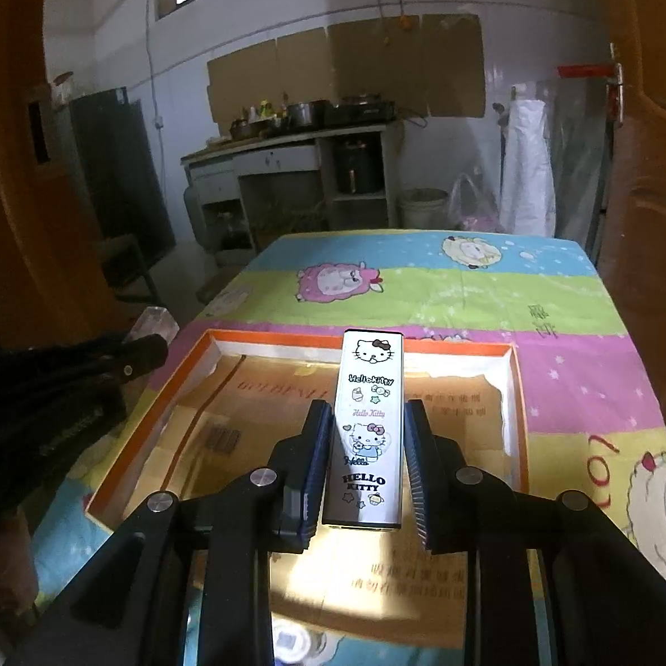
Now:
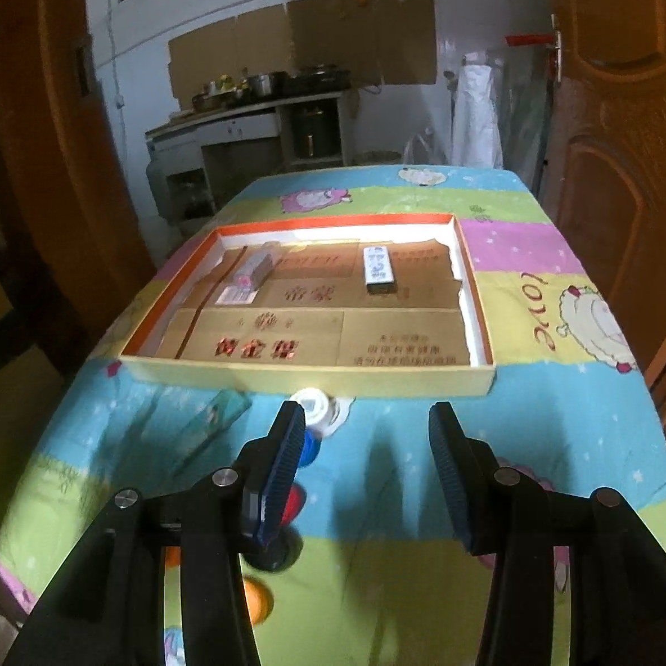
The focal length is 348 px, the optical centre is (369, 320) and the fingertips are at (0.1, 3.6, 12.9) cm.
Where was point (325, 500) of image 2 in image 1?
out of view
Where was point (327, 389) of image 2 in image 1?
[311, 625]
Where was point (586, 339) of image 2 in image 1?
[649, 544]
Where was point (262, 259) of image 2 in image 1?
[261, 381]
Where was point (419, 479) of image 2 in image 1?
out of view
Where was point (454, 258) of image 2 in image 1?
[506, 413]
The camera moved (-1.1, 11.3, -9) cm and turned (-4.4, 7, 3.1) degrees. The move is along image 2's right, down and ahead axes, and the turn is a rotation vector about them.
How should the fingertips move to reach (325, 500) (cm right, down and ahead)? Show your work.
In image 1: out of view, so can't triangulate
Depth by eye ~ 18.4 cm
Right of the camera ~ -2.6 cm
Down from the camera ~ 10.6 cm
Offset = (right, down, depth) - fingertips = (-2.6, 10.6, 18.4) - (0.1, 3.6, 12.9) = (-2.7, 7.0, 5.5) cm
Between the fingers? no
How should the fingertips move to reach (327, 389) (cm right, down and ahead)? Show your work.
In image 1: (311, 625)
Lens distortion: too large to triangulate
Depth by eye ~ 23.4 cm
Right of the camera = (x - centre x) * depth / focal length = (327 - 369) * 23.4 / 348 = -2.8 cm
Down from the camera = (y - centre y) * depth / focal length = (389 - 320) * 23.4 / 348 = 4.6 cm
Offset = (right, down, depth) - fingertips = (-2.8, 4.6, 23.4) - (0.1, 3.6, 12.9) = (-2.9, 1.0, 10.5) cm
Between the fingers? no
